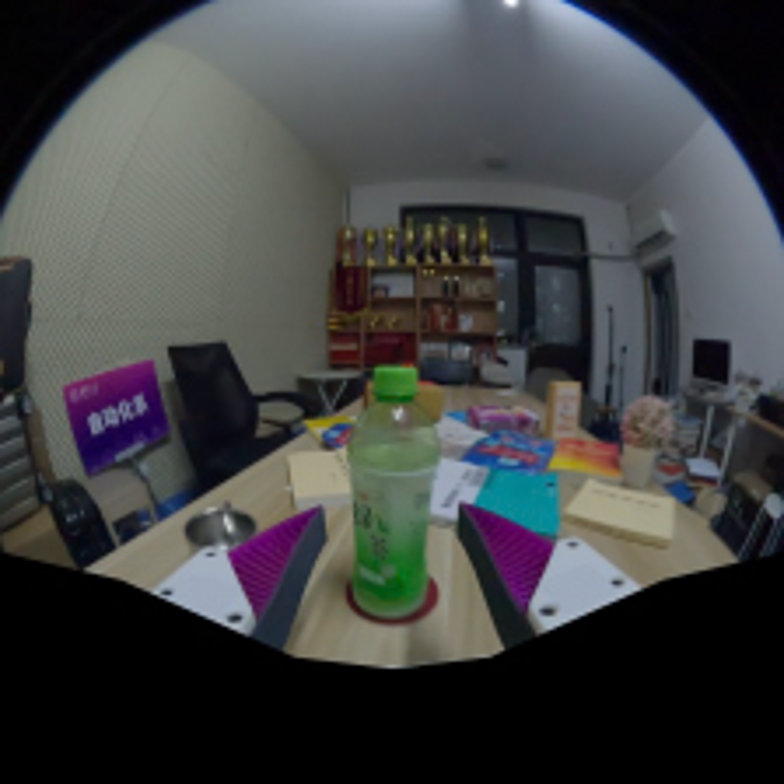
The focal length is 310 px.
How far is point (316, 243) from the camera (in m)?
2.756
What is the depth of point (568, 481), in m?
0.453
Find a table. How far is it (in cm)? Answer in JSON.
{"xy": [271, 498], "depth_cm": 42.0}
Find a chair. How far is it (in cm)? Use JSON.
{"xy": [232, 404], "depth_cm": 141.5}
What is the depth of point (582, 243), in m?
2.883
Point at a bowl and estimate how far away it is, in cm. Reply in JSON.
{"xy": [218, 530], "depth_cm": 24.7}
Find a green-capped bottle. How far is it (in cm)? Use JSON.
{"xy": [393, 484], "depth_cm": 19.0}
